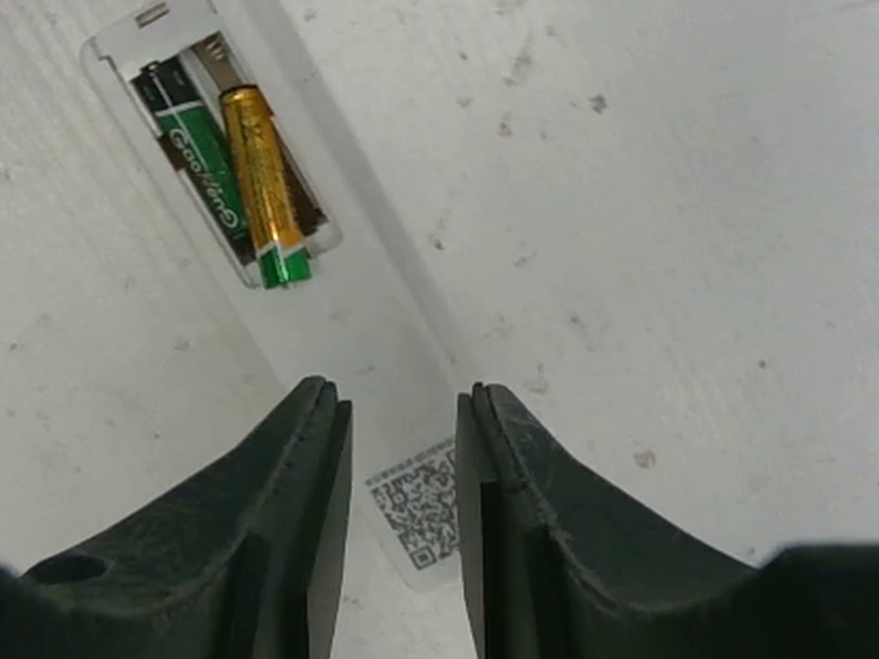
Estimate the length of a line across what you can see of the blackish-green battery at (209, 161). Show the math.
Actual size ≈ 3.7 cm
Edges: (150, 64), (246, 221)
Size in the image = √((246 - 150)² + (221 - 64)²) = 184 px
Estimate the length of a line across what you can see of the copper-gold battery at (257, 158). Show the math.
Actual size ≈ 4.2 cm
Edges: (240, 85), (288, 283)
Size in the image = √((288 - 240)² + (283 - 85)²) = 204 px
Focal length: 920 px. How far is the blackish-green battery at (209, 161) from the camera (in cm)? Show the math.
Depth = focal length · actual size / size in the image = 920 · 3.7 / 184 = 18.5 cm
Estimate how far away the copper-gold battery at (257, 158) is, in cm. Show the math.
Depth = focal length · actual size / size in the image = 920 · 4.2 / 204 = 18.9 cm
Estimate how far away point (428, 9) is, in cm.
20.6
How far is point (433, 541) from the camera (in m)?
0.22
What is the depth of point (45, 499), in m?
0.23
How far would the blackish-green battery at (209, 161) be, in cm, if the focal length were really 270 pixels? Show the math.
Depth = focal length · actual size / size in the image = 270 · 3.7 / 184 = 5.4 cm
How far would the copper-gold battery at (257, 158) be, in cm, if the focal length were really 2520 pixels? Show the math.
Depth = focal length · actual size / size in the image = 2520 · 4.2 / 204 = 51.9 cm
